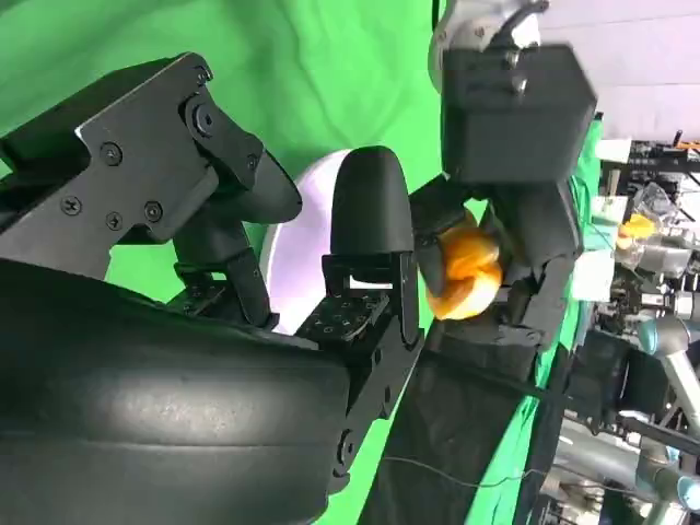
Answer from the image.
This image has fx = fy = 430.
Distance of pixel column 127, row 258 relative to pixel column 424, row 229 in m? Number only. 0.147
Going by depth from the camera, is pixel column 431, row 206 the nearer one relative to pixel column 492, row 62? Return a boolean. false
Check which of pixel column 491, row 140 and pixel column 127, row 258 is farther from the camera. pixel column 127, row 258
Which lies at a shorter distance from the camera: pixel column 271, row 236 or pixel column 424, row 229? pixel column 424, row 229
